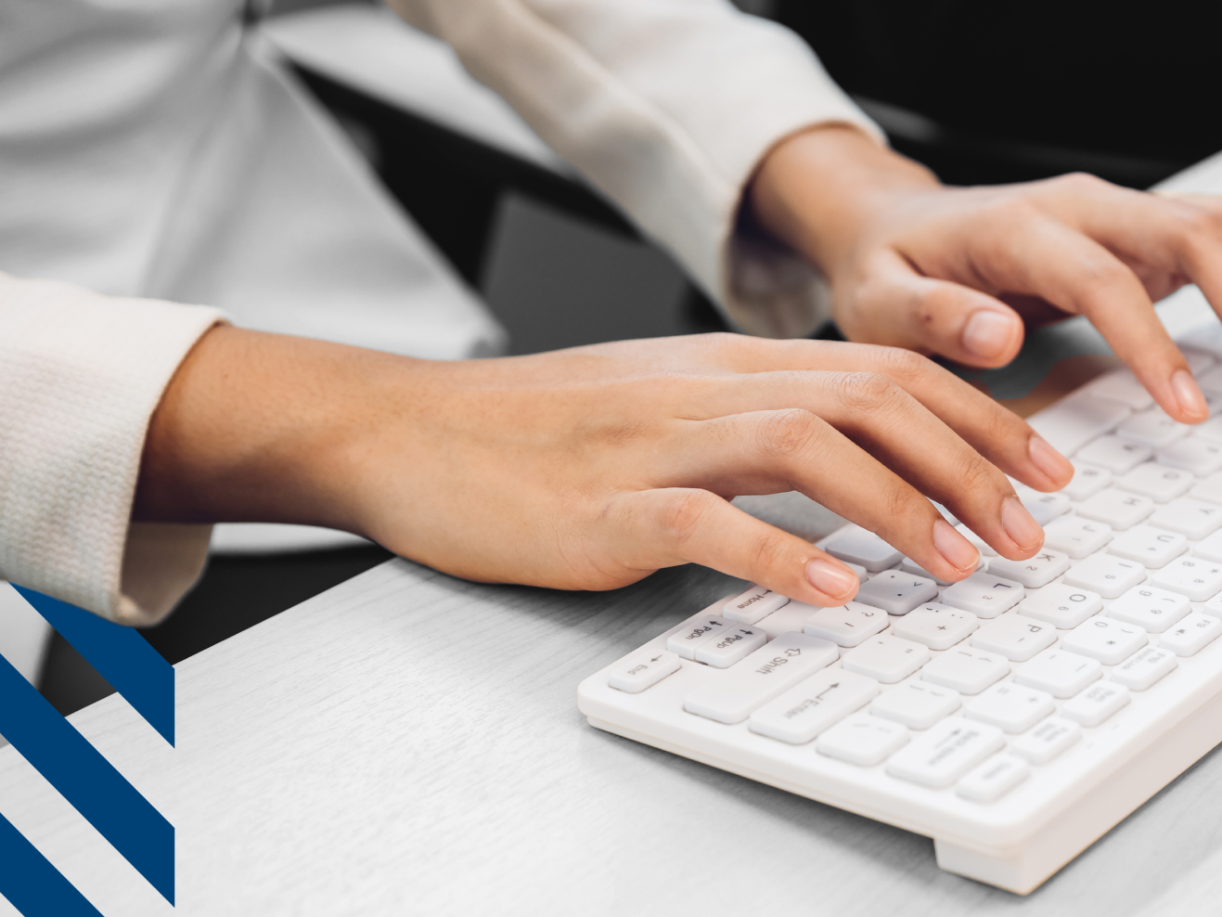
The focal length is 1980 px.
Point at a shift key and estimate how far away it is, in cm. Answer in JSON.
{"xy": [759, 677], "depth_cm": 44.5}
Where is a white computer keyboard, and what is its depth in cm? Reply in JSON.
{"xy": [1106, 600], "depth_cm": 46.0}
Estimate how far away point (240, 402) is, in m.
0.530
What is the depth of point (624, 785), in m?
0.439
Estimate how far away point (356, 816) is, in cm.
43.2
